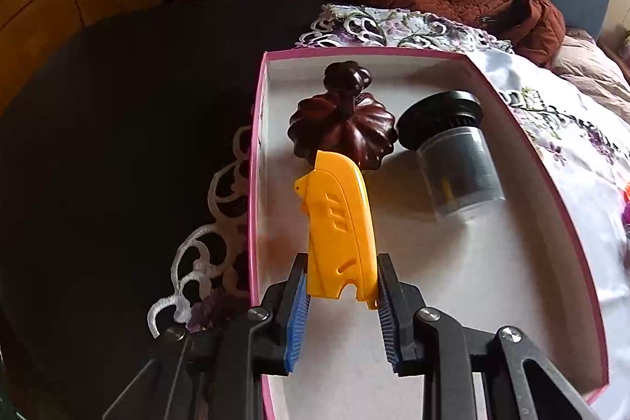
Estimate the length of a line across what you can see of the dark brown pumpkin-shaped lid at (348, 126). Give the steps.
Actual span ≈ 5.7 cm
Edge pixels: (311, 96), (386, 156)
Span in pixels = √((386 − 311)² + (156 − 96)²) = 96 px
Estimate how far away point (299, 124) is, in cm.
15.3
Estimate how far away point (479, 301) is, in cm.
13.7
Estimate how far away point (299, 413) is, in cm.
10.1
